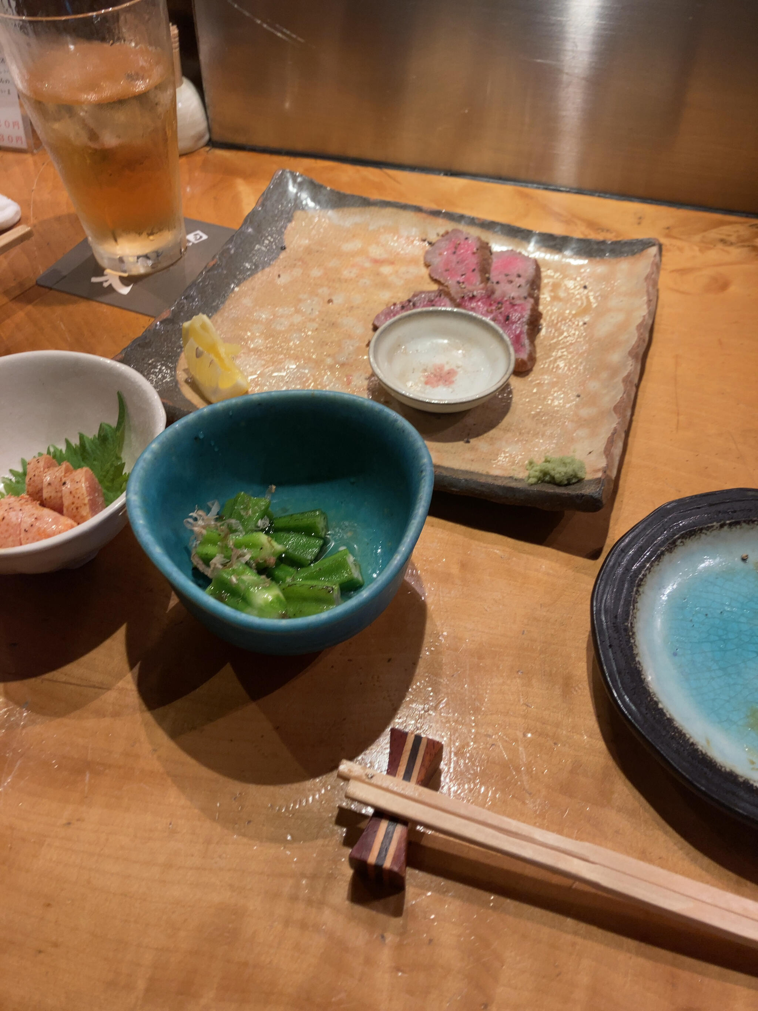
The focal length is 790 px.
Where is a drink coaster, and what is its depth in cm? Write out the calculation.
Location: (136, 288)
Edge pixels: (43, 286), (232, 234)
Size in the image = √((232 - 43)² + (286 - 234)²) = 196 px
Actual size ≈ 11.4 cm
Distance from the camera = focal length × actual size / size in the image = 790 × 11.4 / 196 = 45.9 cm
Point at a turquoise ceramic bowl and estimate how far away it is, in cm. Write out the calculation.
Location: (302, 475)
Edge pixels: (126, 502), (429, 494)
Size in the image = √((429 - 126)² + (502 - 494)²) = 303 px
Actual size ≈ 11.3 cm
Distance from the camera = focal length × actual size / size in the image = 790 × 11.3 / 303 = 29.5 cm
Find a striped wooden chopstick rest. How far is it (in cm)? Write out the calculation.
Location: (384, 828)
Edge pixels: (374, 881), (418, 735)
Size in the image = √((418 - 374)² + (881 - 735)²) = 152 px
Actual size ≈ 4.8 cm
Distance from the camera = focal length × actual size / size in the image = 790 × 4.8 / 152 = 24.9 cm
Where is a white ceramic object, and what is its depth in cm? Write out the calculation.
Location: (440, 359)
Edge pixels: (369, 355), (515, 363)
Size in the image = √((515 - 369)² + (363 - 355)²) = 146 px
Actual size ≈ 7.1 cm
Distance from the camera = focal length × actual size / size in the image = 790 × 7.1 / 146 = 38.4 cm
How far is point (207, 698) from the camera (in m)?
0.28
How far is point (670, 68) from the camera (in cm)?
47.0
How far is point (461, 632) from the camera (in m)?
0.30
